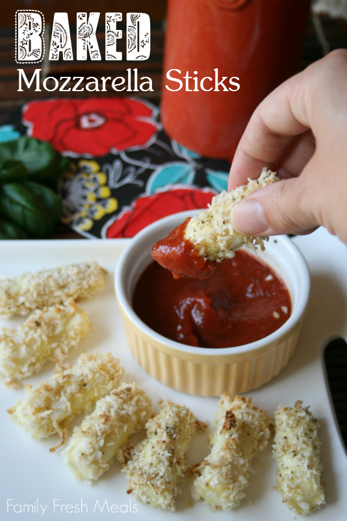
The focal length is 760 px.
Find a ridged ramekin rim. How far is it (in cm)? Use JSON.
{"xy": [212, 350], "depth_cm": 33.0}
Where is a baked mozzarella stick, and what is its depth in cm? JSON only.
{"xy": [209, 235], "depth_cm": 31.4}
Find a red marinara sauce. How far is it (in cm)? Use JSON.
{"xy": [214, 303], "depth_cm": 36.3}
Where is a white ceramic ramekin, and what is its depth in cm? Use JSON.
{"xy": [205, 359], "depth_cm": 33.1}
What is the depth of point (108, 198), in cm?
49.0
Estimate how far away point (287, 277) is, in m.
0.372
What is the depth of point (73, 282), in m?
0.386
